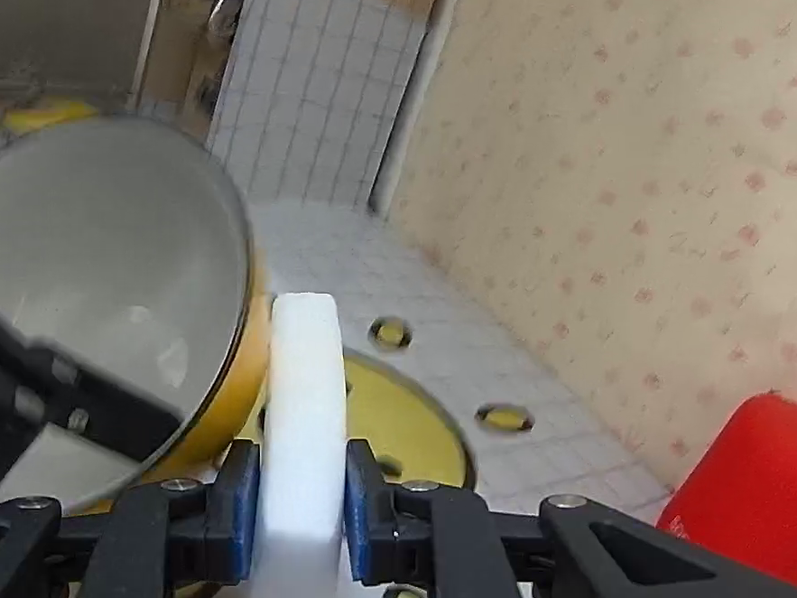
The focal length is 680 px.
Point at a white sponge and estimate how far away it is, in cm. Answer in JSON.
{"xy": [302, 444], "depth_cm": 11.9}
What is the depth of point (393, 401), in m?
0.287
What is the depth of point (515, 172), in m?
0.380
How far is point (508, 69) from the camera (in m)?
0.381
